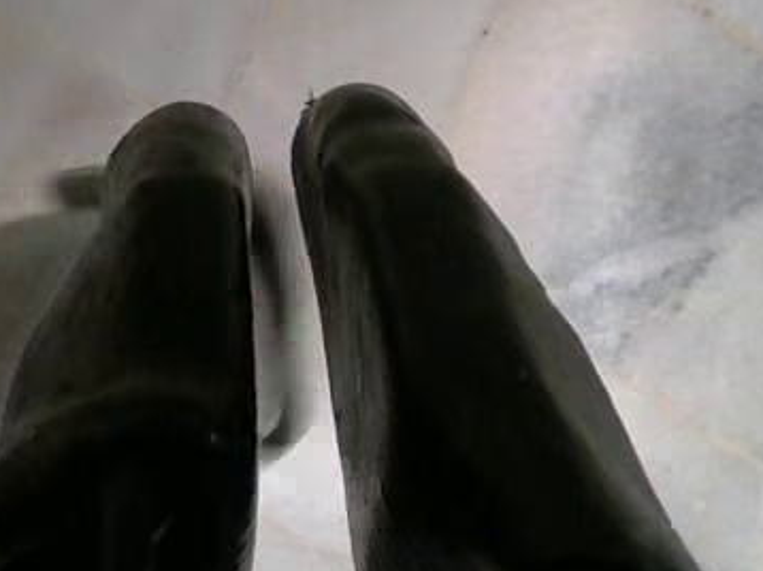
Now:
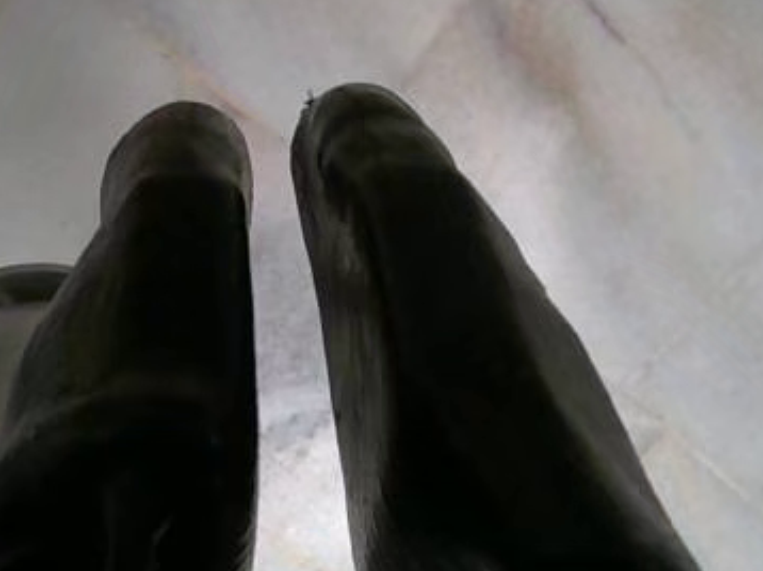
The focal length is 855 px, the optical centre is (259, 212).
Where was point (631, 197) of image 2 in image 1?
out of view
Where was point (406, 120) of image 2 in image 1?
on the gripper
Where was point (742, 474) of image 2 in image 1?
out of view
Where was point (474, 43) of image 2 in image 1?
out of view
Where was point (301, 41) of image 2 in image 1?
out of view
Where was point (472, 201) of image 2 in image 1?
on the gripper
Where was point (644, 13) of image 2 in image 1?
out of view
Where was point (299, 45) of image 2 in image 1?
out of view
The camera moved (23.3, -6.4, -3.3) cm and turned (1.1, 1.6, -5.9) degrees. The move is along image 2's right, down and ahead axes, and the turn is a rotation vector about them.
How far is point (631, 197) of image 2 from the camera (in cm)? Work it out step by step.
Match in image 1: out of view, so can't triangulate
Depth: about 60.7 cm
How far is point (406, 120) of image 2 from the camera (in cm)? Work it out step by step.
Match in image 1: it moves with the camera, so can't triangulate
Depth: about 8.9 cm
